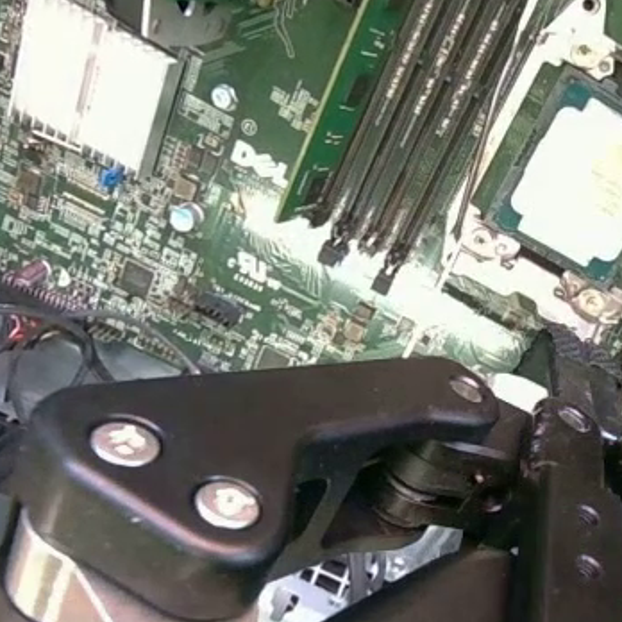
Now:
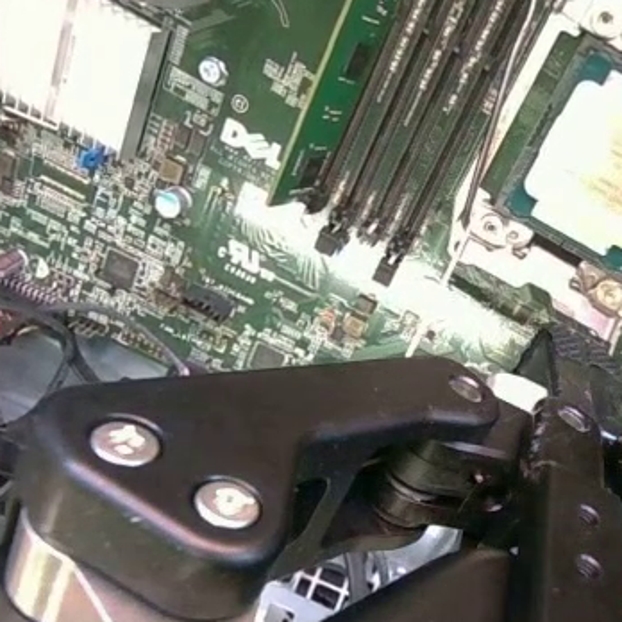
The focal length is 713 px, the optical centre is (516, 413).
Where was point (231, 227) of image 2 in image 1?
[240, 240]
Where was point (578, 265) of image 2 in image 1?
[561, 275]
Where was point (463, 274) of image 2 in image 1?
[455, 283]
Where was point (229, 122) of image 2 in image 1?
[239, 144]
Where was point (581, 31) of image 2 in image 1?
[562, 61]
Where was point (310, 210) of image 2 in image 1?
[313, 224]
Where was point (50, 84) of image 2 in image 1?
[75, 110]
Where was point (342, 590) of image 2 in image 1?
[343, 580]
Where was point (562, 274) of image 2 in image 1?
[546, 283]
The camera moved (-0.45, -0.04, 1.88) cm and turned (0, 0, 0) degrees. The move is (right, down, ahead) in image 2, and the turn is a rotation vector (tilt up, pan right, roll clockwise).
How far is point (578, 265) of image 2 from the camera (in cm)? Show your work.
Same point in image 1: (561, 275)
Lens distortion: small
With the camera's turn undone = (561, 275) rotated by (0, 0, 0) degrees = (561, 275)
Shift in x = 561 − 578 = -17 px
Pixels from centre = 561 − 516 = 45 px
Depth = (focal length × move right − pixels from centre × move ahead) / shift = (713 × (-0.45) − 45 × 1.88) / (-17) = (-320.85 − 84.6) / (-17) = -405.45 / (-17) = 23.8 cm
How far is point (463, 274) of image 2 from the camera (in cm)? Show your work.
Same point in image 1: (455, 283)
Lens distortion: small
With the camera's turn undone = (455, 283) rotated by (0, 0, 0) degrees = (455, 283)
Shift in y = 283 − 274 = 9 px, too small to triangulate
Depth by eye ≈ 24.6 cm
